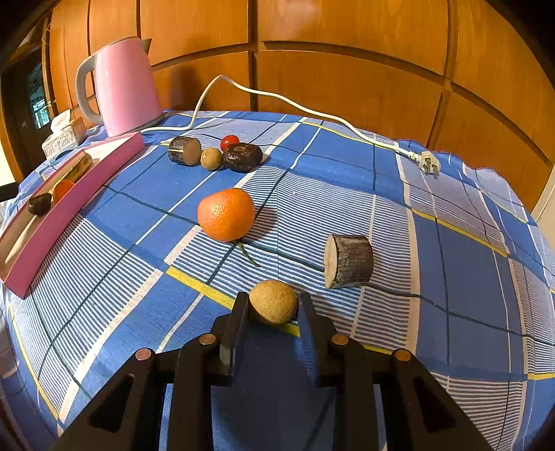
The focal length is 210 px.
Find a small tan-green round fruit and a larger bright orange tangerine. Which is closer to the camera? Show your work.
Small tan-green round fruit: pixel (272, 298), depth ≈ 10.8 cm
Larger bright orange tangerine: pixel (226, 213), depth ≈ 13.3 cm
Depths: 10.8 < 13.3
Answer: small tan-green round fruit
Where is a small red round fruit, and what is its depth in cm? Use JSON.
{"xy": [230, 139], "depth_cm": 23.9}
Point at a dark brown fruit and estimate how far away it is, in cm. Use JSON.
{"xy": [241, 157], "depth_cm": 21.1}
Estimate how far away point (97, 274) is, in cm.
12.6
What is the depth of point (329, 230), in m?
0.165
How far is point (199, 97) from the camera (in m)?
0.422
